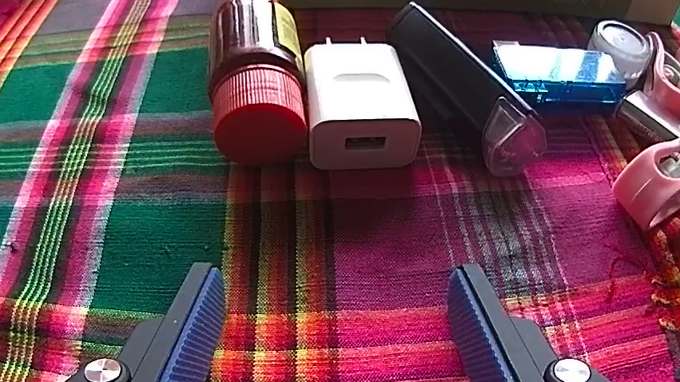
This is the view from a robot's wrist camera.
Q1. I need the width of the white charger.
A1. 3.1 cm

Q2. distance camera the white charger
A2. 14.2 cm

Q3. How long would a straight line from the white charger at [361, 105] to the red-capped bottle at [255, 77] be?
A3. 3.2 cm

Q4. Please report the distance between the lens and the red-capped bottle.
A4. 13.8 cm

